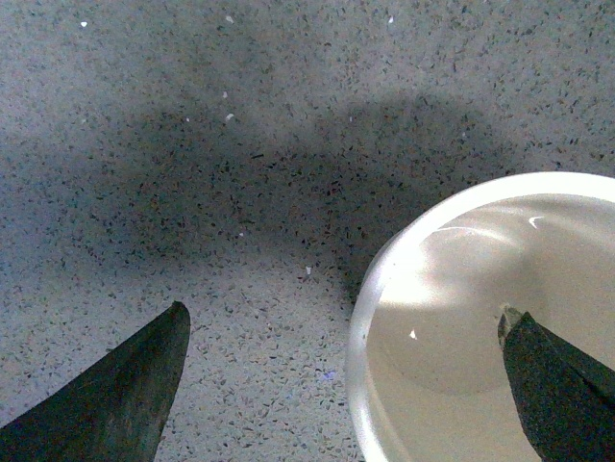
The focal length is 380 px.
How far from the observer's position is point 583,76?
16.0 cm

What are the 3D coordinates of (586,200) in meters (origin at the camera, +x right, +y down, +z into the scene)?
(0.071, -0.009, 0.096)

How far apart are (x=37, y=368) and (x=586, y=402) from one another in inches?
8.87

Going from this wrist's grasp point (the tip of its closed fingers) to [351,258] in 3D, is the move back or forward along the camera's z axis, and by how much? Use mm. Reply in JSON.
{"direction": "forward", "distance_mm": 72}

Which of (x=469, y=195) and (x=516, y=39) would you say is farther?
(x=516, y=39)

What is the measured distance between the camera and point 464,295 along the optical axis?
167 millimetres

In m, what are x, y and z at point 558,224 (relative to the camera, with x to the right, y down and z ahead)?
(0.085, -0.004, 0.128)

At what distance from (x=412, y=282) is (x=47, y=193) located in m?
0.181

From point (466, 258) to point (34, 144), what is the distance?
0.702ft

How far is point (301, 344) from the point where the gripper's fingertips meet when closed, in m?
0.079

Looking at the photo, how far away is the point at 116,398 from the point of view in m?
0.068

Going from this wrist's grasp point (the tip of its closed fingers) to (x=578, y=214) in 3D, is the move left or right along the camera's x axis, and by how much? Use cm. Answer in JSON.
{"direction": "right", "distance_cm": 6.9}

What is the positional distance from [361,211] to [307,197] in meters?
0.026

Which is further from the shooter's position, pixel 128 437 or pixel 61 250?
pixel 61 250

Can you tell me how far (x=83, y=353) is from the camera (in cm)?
18.8

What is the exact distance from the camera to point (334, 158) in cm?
17.3

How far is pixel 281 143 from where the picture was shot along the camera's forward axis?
0.575 ft

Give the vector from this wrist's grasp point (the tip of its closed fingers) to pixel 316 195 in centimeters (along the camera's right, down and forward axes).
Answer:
(-0.5, -4.0, 7.3)

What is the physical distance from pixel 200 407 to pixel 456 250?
13.8 cm

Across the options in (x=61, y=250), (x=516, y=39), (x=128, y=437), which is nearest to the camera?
(x=128, y=437)

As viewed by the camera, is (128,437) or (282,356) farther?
(282,356)

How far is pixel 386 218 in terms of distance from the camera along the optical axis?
0.172 meters

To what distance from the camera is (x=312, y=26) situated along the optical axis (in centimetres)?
17.5

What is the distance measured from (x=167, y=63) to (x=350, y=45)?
0.286ft

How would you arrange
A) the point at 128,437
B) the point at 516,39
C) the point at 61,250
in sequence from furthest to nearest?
1. the point at 61,250
2. the point at 516,39
3. the point at 128,437

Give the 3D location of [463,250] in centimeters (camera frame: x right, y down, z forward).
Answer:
(6.7, 0.6, 16.5)

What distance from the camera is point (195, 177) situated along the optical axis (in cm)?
18.1
